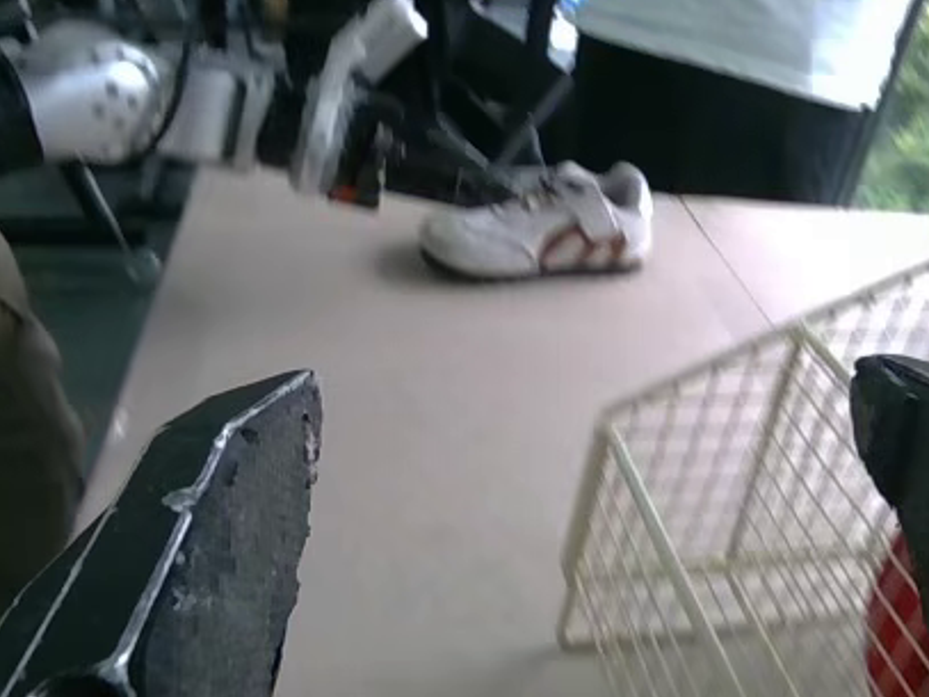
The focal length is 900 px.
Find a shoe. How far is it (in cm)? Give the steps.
Location: (574, 225)
Opposite edges: (424, 229), (652, 215)
Apparent size = sqrt((652 - 424)^2 + (229 - 215)^2) = 228 px
Physical size ≈ 15.2 cm
Distance from the camera = focal length * physical size / apparent size = 900 * 15.2 / 228 = 60.0 cm
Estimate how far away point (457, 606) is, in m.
0.347
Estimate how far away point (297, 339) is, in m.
0.483
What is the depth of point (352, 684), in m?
0.312
